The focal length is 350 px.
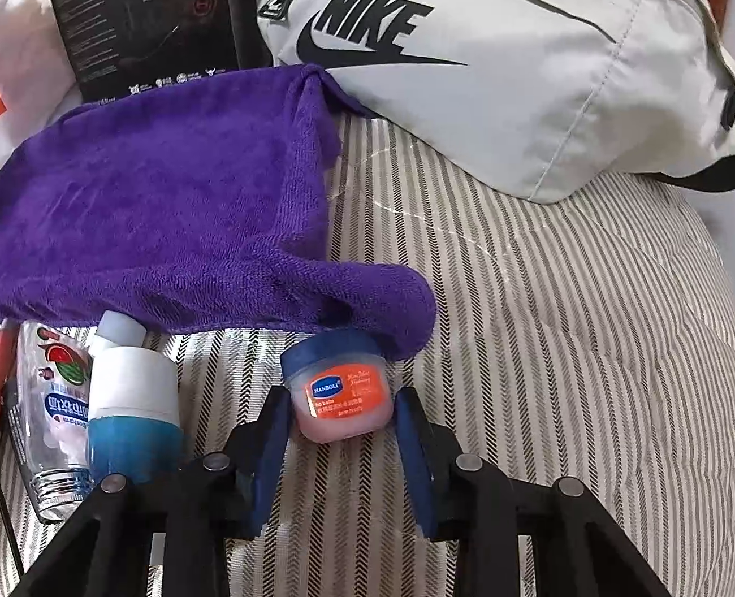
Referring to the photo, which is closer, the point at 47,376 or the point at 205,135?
the point at 47,376

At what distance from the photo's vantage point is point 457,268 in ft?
0.54

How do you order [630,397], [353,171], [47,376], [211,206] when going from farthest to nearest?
1. [353,171]
2. [211,206]
3. [630,397]
4. [47,376]

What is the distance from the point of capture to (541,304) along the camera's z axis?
0.16 m

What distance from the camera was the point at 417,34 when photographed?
155 millimetres

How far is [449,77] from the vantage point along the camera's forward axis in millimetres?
161

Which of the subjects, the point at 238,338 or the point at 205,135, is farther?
the point at 205,135

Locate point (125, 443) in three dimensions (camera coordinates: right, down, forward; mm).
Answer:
(-74, 45, 82)

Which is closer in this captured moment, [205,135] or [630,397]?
[630,397]

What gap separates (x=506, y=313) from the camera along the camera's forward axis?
152 mm

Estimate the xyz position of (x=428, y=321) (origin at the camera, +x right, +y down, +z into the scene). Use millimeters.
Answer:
(21, 8, 120)

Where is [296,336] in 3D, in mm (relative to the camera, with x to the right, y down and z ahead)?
(-29, 16, 139)

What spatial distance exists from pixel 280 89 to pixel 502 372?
0.24 meters

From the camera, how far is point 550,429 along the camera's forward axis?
0.400ft

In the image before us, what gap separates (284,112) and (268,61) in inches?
6.48

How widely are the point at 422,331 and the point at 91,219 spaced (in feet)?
0.71

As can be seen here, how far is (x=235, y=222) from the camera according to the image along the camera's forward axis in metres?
0.17

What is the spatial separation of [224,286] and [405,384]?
3.00 inches

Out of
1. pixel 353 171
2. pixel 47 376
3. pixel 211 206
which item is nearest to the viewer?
pixel 47 376

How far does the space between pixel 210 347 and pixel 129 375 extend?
0.145ft

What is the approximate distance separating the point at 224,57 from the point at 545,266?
0.34 metres

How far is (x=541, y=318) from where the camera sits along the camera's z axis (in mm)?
152

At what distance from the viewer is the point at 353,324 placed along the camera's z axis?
0.12 m
